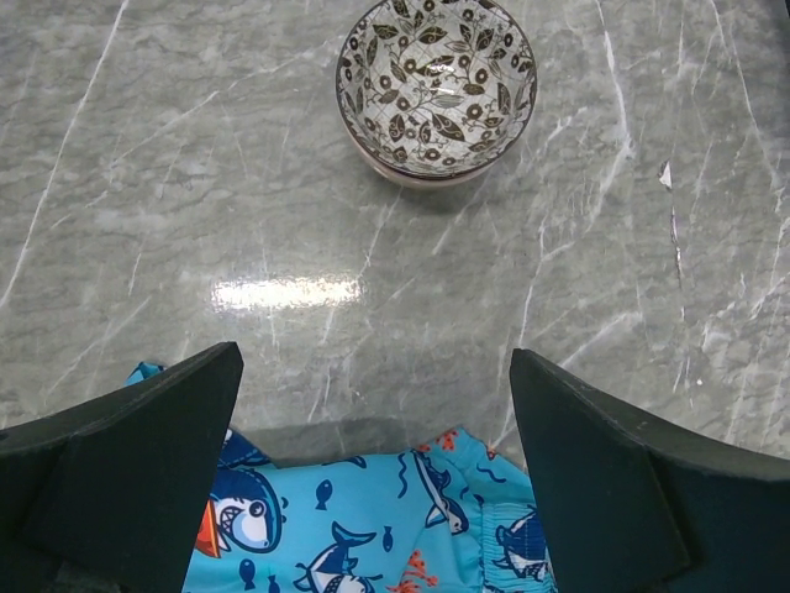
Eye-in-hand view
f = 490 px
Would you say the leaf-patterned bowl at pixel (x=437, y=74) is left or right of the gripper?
right
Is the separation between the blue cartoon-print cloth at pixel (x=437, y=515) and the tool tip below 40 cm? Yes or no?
yes
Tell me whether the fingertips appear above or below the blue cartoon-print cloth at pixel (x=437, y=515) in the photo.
above
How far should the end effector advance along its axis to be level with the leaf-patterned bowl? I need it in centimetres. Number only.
24.4
